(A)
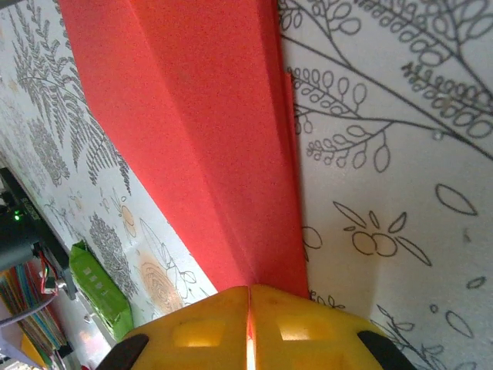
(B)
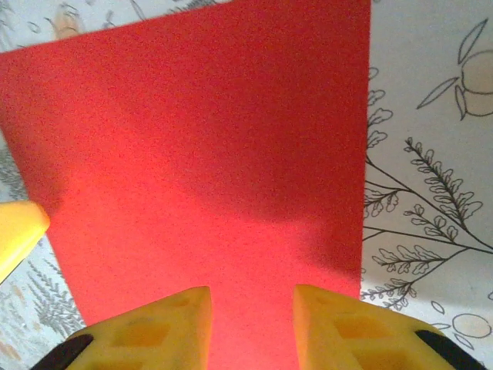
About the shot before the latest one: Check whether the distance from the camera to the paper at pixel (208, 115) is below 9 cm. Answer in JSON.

{"result": true}

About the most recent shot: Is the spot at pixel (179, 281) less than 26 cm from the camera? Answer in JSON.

{"result": true}

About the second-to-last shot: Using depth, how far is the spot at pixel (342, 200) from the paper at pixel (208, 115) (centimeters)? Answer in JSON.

{"result_cm": 3.8}

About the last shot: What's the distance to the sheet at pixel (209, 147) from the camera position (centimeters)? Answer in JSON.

{"result_cm": 10.3}

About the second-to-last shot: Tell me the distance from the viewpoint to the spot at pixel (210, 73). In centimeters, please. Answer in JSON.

{"result_cm": 6.8}

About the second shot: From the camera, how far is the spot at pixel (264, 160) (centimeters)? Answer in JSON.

{"result_cm": 9.5}

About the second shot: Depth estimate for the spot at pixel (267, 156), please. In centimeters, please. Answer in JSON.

{"result_cm": 9.4}

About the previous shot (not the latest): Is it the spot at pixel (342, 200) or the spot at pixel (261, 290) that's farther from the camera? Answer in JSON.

{"result": "spot at pixel (261, 290)"}

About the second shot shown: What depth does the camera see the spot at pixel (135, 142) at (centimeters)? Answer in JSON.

{"result_cm": 11.9}

